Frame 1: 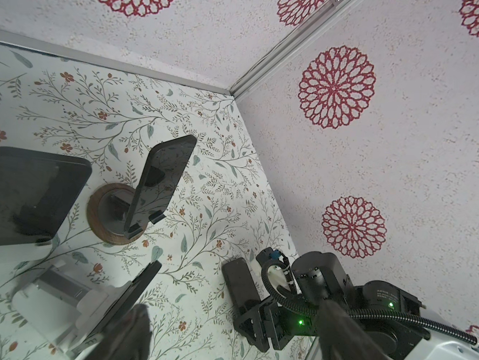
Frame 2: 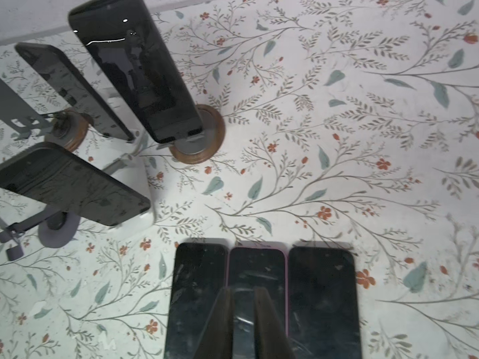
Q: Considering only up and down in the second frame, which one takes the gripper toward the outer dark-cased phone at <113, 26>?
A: Up
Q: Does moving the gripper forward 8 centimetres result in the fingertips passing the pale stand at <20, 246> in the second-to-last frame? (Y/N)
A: N
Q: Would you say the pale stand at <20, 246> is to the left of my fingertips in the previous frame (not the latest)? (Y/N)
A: Y
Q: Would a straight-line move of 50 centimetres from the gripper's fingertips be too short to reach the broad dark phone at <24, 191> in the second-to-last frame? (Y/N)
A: N
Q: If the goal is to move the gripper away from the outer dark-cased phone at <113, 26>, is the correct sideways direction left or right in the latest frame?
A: Right
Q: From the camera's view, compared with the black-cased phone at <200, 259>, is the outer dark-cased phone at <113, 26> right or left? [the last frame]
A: Left
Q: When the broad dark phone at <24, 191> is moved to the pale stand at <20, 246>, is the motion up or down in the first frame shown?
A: Down
